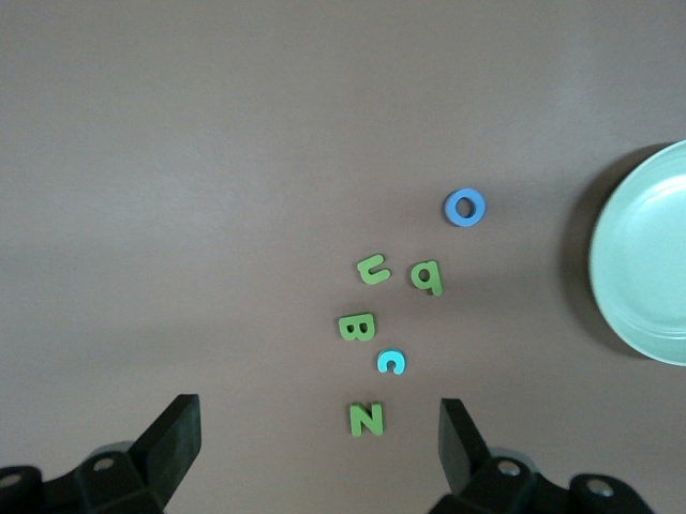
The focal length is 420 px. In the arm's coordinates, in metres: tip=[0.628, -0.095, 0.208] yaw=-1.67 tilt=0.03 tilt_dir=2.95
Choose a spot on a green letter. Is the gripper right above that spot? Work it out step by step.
Green letter: at (360, 418)
Spot straight below the gripper: (336, 301)
Gap right in the image ≈ 0.020 m
Gap up in the image ≈ -0.113 m
Image right, in the arm's axes = (cos(yaw), sin(yaw)) = (cos(-1.67), sin(-1.67)) = (-0.099, -0.995)
Image up, in the arm's axes = (-sin(yaw), cos(yaw)) = (0.995, -0.099)
Move = gap right × image right + gap up × image up = 0.020 × (-0.099, -0.995) + (-0.113) × (0.995, -0.099) = (-0.114, -0.009) m
New position = tip + move = (0.628, -0.095) + (-0.114, -0.009) = (0.514, -0.104) m
Length of the move = √((-0.114)² + (-0.009)²) = 0.114 m
Lined up (within 0.02 m)? 0.114 ≥ 0.02, so no
